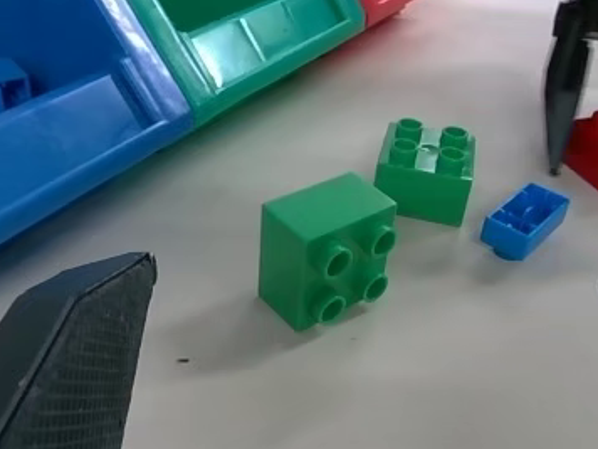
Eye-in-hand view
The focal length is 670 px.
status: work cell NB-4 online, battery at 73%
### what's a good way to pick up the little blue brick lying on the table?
pinch it gently by its sides

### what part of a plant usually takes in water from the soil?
the roots

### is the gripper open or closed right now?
it's open, with its fingers spread wide apart.

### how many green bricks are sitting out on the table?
two green bricks

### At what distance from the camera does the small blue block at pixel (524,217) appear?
8.3 in

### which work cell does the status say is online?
the work cell that's online is NB-4.

